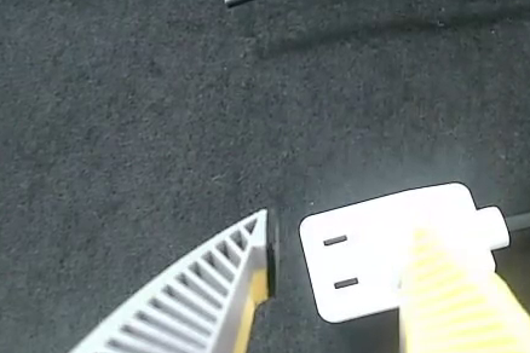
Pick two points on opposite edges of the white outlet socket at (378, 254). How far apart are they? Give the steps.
Actual size: about 4.9 cm
Endpoints: (308, 273), (505, 221)
Size in pixels = sqrt((505 - 308)^2 + (273 - 221)^2) = 204 px
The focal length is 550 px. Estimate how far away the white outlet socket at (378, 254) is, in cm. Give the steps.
Depth = focal length * actual size / size in pixels = 550 * 4.9 / 204 = 13.2 cm
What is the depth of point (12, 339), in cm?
16.7
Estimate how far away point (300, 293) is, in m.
0.163
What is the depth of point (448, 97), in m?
0.178
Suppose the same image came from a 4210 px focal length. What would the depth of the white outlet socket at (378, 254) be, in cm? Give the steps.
Depth = focal length * actual size / size in pixels = 4210 * 4.9 / 204 = 101.1 cm
